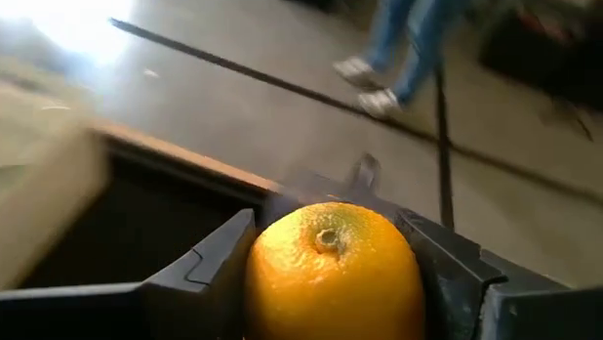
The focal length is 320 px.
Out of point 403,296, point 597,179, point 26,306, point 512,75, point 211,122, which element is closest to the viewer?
point 26,306

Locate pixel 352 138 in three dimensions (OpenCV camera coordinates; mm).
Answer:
(274, -169, 1690)

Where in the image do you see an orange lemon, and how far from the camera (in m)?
[335, 275], 0.070 m

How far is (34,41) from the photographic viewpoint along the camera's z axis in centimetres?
143.9

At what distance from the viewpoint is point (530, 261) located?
1.484 metres

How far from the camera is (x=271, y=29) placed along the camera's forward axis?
217.4cm

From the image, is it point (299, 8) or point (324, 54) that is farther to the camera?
point (299, 8)

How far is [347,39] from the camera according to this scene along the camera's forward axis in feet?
7.685

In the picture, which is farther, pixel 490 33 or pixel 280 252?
pixel 490 33

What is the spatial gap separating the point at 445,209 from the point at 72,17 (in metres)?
2.258

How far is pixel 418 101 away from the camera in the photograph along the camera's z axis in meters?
2.107

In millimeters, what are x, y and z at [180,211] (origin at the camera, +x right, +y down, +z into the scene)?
(-104, 36, 274)

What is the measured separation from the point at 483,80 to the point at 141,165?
2856 mm

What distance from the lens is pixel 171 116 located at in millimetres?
1461

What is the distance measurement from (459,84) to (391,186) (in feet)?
4.429

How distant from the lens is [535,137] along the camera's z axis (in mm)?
2192

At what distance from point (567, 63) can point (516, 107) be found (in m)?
0.574

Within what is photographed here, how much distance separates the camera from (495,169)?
1.859 m
